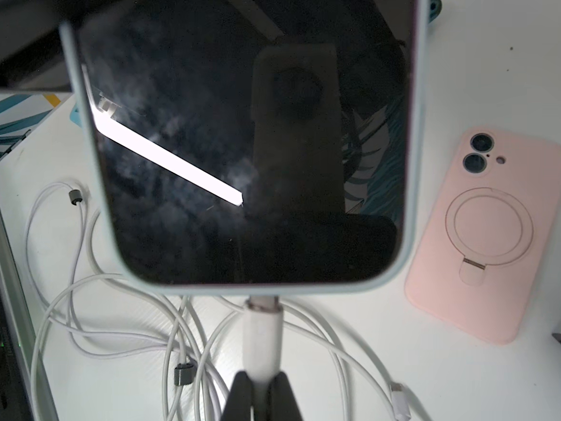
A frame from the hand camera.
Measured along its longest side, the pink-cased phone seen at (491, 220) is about 154 millimetres.
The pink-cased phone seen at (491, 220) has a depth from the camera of 250 millimetres.
